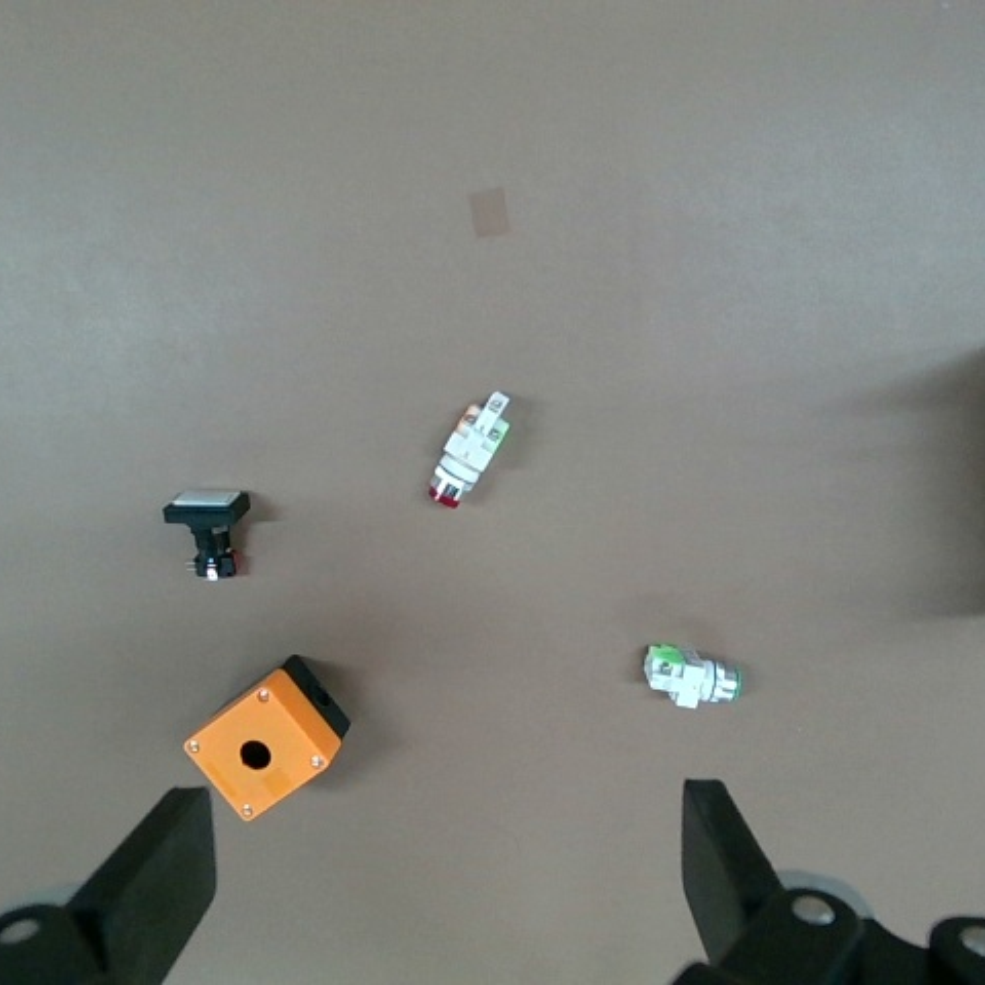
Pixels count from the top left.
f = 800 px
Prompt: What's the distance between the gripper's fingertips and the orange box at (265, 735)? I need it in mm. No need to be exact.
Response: 410

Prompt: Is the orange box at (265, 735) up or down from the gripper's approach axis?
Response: down

